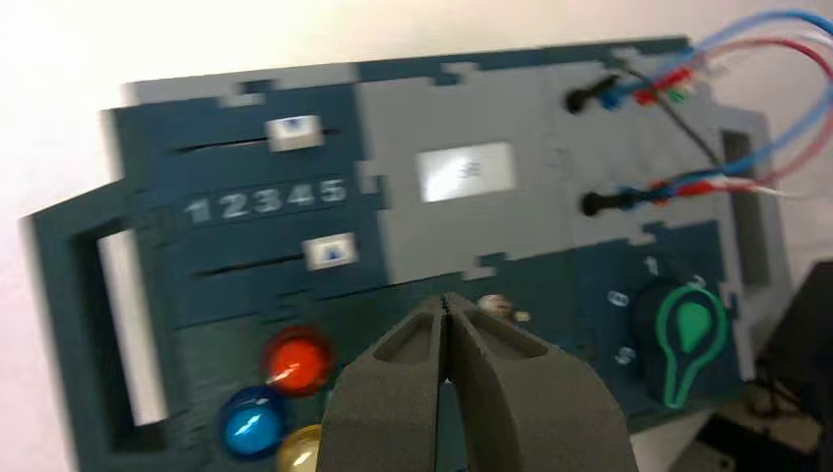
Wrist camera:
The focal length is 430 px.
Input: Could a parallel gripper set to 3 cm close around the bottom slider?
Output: Yes
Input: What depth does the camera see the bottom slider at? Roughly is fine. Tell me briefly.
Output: Approximately 20 cm.
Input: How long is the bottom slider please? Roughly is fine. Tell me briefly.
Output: 2 cm end to end.
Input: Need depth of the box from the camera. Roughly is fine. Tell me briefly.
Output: 21 cm.
